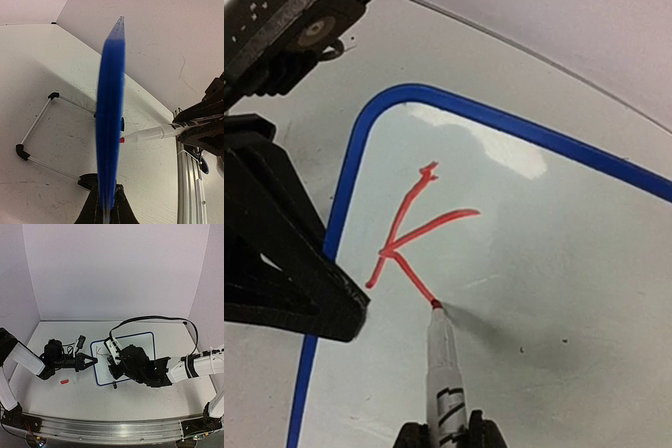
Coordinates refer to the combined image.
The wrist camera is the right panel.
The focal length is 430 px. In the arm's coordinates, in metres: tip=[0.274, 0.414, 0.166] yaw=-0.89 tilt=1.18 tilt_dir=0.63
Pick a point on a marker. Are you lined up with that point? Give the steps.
Marker: at (444, 374)
Spot straight below the gripper: (456, 439)
Gap right in the picture: about -0.003 m
Gap up in the picture: about 0.018 m
Picture right, in the arm's axes = (cos(yaw), sin(yaw)) = (cos(-0.89), sin(-0.89)) = (0.629, -0.777)
Picture up, in the arm's axes = (-sin(yaw), cos(yaw)) = (0.777, 0.629)
Move = gap right * picture right + gap up * picture up = -0.003 * (0.629, -0.777) + 0.018 * (0.777, 0.629) = (0.012, 0.014) m
Goal = tip + move = (0.274, 0.414) + (0.012, 0.014) = (0.286, 0.428) m
Length of the move = sqrt(0.012^2 + 0.014^2) = 0.018 m
Lined up (within 0.02 m)? 0.018 < 0.02, so yes
